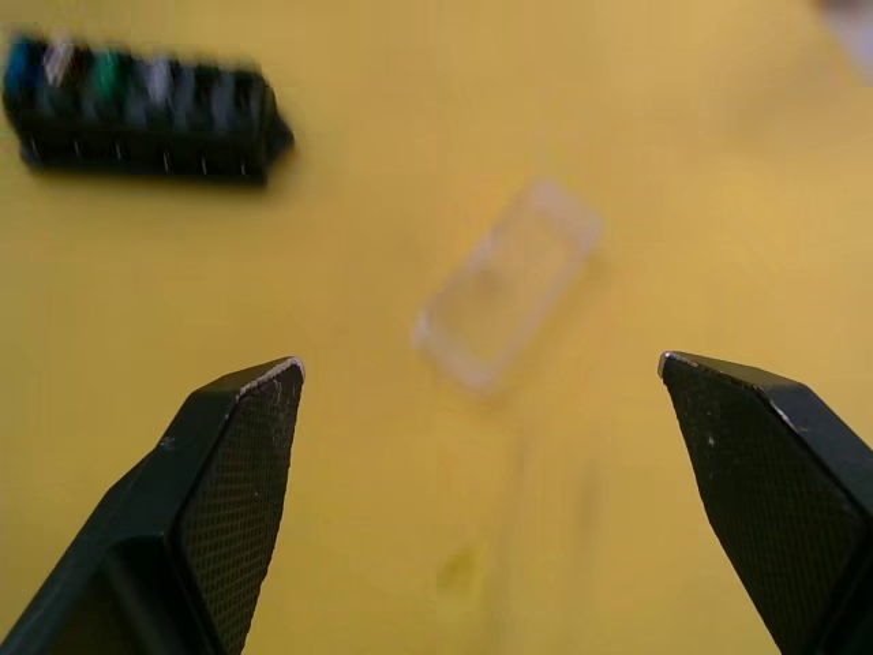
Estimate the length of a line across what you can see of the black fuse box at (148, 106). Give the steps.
True size ≈ 4.3 cm
Endpoints: (142, 173), (153, 58)
Size in the image = √((153 - 142)² + (173 - 58)²) = 116 px
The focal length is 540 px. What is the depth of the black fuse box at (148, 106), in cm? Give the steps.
Depth = focal length × true size / size in the image = 540 × 4.3 / 116 = 20.0 cm
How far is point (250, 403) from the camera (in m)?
0.076
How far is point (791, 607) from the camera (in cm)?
6.8
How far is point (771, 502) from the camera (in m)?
0.071
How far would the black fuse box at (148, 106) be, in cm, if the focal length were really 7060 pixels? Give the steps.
Depth = focal length × true size / size in the image = 7060 × 4.3 / 116 = 261.7 cm
